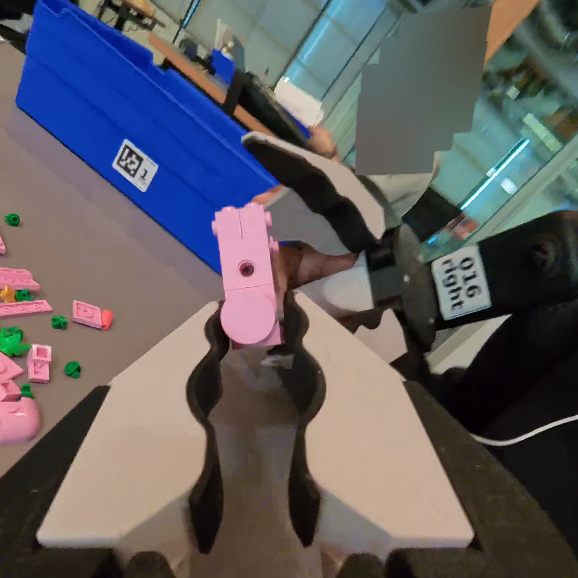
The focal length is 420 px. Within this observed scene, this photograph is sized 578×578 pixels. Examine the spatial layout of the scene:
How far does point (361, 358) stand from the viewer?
10.3 cm

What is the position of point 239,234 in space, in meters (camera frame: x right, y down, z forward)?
(-0.017, -0.016, 0.138)

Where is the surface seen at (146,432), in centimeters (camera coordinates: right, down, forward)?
(-2.8, 2.8, 7.7)

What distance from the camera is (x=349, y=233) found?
0.716ft

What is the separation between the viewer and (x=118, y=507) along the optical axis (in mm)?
62

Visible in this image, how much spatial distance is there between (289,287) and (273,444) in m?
0.10

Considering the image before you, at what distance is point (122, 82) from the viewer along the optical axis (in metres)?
0.38

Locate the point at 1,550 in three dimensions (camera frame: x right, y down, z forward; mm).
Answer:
(-43, 39, 54)

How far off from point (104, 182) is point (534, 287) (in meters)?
0.37

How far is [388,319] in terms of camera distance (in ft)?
0.68

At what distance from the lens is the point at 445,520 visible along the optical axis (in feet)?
0.21

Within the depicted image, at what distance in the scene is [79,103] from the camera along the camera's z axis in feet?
1.31

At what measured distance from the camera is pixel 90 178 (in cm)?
40.0

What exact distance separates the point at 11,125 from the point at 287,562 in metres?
0.41

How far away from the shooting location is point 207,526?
6.7 cm
